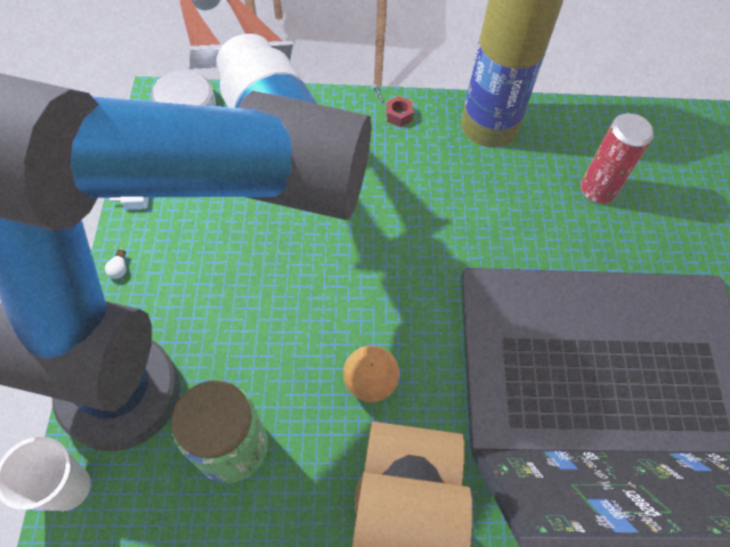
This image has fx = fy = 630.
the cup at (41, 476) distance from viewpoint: 680 mm
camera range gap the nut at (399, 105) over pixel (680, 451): 244 mm
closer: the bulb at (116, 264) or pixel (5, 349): pixel (5, 349)
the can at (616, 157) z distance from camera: 796 mm
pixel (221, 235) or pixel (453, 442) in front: pixel (453, 442)
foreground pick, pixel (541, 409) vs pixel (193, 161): pixel (193, 161)
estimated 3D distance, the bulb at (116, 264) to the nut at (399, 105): 457 mm
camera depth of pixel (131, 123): 469 mm
